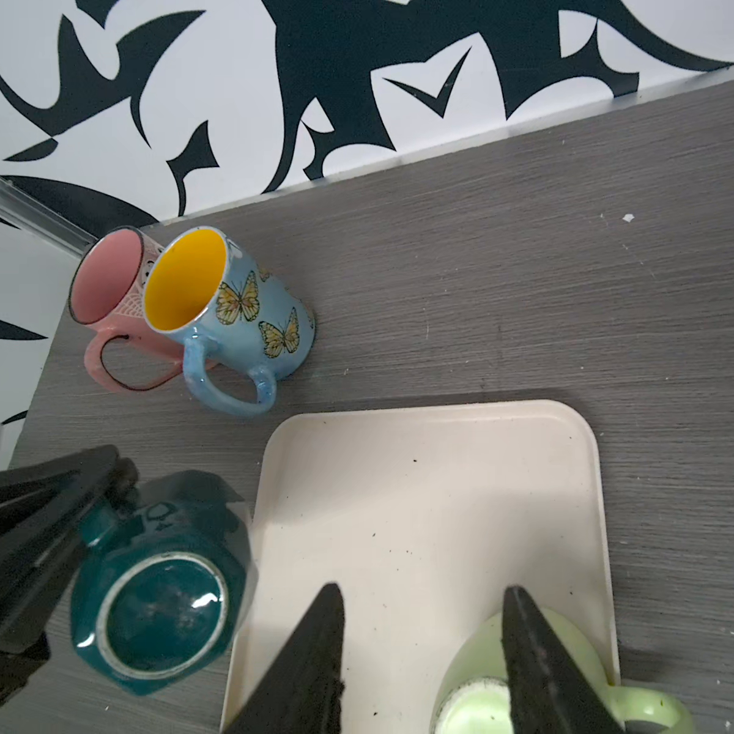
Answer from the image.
[request] What two moves in the plane normal to the approach direction would put the TCP in line with the light green mug at <467, 667>? Measure in centimetres. Number only. Count right and up as positive.
[reply] +2.2, -10.8
[request] my fingertips and the cream tray at <421, 484>, less than 40 cm apart?
[reply] Yes.
[request] what depth is the light green mug at <467, 667> at
Measure in centimetres. Number only.
[reply] 18.6
